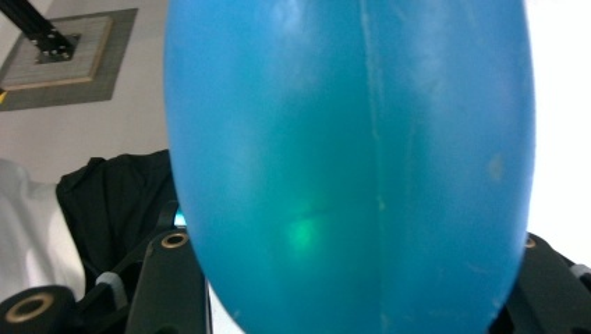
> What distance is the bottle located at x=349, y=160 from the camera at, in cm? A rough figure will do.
5 centimeters
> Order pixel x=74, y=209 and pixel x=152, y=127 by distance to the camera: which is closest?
Pixel x=74, y=209
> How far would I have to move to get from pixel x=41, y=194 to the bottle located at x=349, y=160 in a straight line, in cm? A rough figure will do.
50 centimeters
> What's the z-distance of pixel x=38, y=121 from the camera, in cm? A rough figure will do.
115 centimeters
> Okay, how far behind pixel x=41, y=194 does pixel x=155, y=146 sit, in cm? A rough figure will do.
64 centimeters
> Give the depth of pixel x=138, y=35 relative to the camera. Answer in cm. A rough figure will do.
133 centimeters
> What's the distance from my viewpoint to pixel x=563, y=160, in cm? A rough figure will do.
26 centimeters
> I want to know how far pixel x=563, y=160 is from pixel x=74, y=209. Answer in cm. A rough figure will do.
54 centimeters
